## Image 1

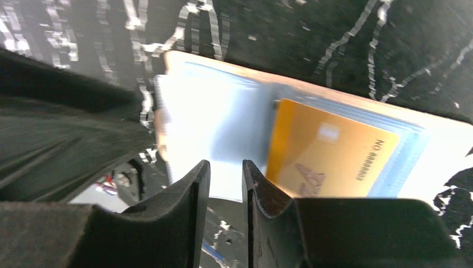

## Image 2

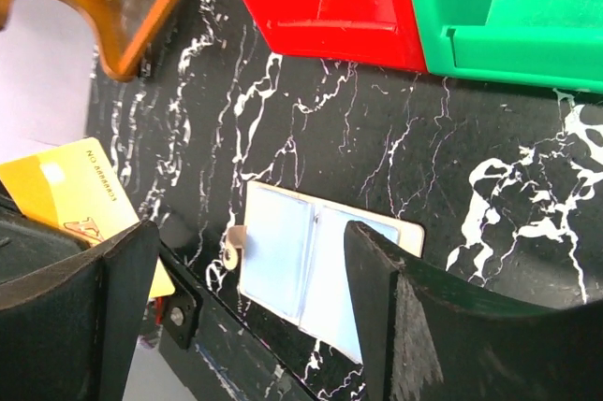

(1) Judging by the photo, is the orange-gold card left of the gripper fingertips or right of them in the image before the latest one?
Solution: right
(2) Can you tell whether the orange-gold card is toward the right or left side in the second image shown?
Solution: left
